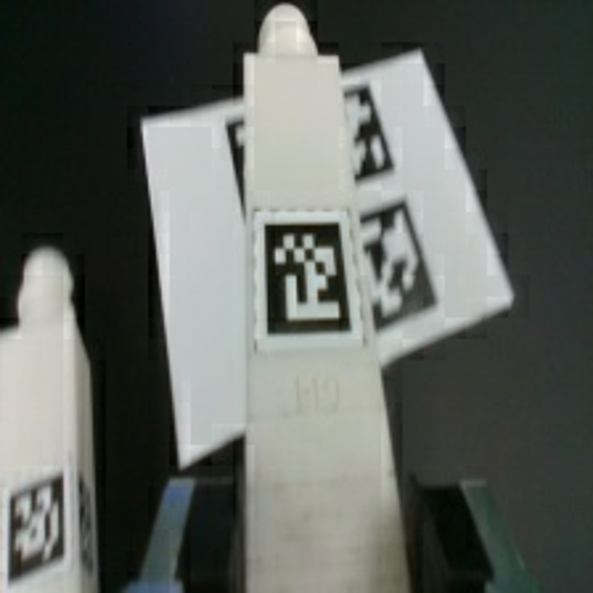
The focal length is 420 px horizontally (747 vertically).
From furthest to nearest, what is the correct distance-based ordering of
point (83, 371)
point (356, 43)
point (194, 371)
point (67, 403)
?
point (356, 43) > point (194, 371) > point (83, 371) > point (67, 403)

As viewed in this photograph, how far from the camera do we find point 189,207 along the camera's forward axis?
254mm

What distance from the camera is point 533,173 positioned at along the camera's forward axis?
12.14 inches

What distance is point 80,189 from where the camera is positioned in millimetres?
247

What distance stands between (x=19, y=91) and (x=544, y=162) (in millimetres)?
363

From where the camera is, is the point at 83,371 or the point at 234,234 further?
the point at 234,234

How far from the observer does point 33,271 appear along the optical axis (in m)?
0.196

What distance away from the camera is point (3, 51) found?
0.274 meters

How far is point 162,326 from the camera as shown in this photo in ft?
0.748

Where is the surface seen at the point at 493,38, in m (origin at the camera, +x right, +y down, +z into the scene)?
(0.162, -0.120, 0.352)

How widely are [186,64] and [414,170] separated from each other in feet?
0.538

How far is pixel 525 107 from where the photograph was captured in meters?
0.330

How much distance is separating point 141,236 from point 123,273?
0.017 metres

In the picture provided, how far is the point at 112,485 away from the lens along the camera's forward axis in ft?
0.655

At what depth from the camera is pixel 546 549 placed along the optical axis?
220 millimetres

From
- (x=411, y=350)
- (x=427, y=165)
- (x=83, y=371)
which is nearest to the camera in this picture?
(x=83, y=371)

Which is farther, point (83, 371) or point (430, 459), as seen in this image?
point (430, 459)

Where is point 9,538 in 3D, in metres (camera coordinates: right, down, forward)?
(-0.112, 0.053, 0.160)

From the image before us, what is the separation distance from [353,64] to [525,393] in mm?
174

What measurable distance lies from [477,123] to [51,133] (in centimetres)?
29.3

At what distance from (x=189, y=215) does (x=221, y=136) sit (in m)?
0.042

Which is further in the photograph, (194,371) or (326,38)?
(326,38)

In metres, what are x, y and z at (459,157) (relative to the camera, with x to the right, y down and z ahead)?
(0.114, -0.054, 0.302)
